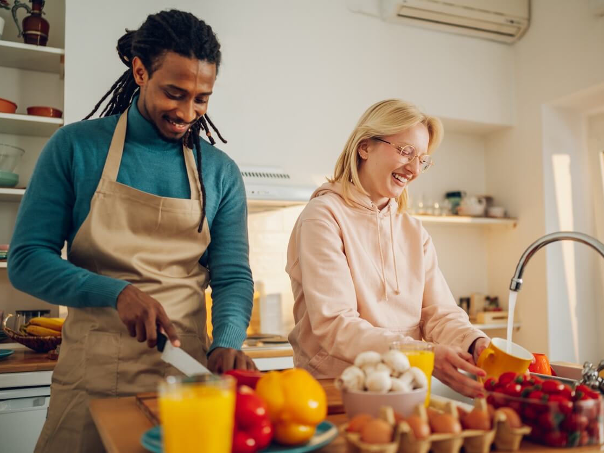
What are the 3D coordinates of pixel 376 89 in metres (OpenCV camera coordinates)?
(0.47, -0.86, 3.52)

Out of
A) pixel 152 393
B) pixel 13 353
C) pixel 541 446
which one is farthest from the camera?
pixel 13 353

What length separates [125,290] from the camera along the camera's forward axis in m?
1.09

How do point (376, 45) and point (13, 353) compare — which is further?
point (376, 45)

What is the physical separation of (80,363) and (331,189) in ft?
2.60

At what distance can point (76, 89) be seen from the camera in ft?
9.05

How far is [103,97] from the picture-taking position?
162cm

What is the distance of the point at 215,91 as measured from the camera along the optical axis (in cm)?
313

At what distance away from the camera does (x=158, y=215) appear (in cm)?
127

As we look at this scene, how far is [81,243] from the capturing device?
121 cm

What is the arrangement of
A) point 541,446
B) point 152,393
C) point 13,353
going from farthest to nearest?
point 13,353 > point 152,393 > point 541,446

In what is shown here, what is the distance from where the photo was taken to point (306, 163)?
10.9 feet

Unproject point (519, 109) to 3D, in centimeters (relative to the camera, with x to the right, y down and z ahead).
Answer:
(148, -80, 382)

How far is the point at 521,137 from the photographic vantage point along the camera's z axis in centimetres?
377

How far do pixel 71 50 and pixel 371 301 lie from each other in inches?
85.4

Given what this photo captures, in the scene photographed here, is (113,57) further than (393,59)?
No

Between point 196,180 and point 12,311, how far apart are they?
1.97 meters

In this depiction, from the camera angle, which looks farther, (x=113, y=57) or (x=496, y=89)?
(x=496, y=89)

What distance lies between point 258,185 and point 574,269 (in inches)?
85.3

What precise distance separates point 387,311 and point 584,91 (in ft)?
8.49

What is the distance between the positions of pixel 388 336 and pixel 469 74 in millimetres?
3069

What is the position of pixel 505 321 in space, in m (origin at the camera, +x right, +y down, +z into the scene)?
(1.32, 0.62, 3.65)

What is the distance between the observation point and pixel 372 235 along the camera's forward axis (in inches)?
60.7
